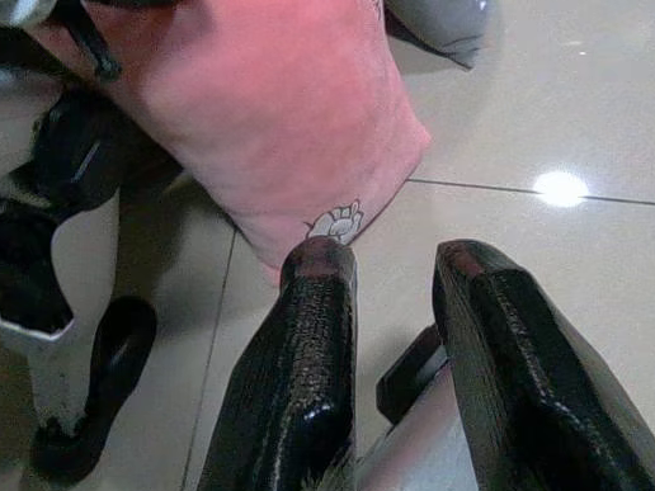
Of the surface at (283, 209) and the surface at (14, 253), nearest the camera position is the surface at (14, 253).
The surface at (147, 454) lies at roughly 60.2 cm from the camera.
The camera is separated from the surface at (488, 37) by 66.9 cm.
The surface at (477, 22) appears at a camera distance of 62.0 cm.
The surface at (222, 112) appears at a camera distance of 39.0 cm.
In camera coordinates, the surface at (23, 118) has a depth of 32.1 cm.
Taking depth into account, the surface at (283, 209) and the surface at (222, 112) are 13.9 cm apart.
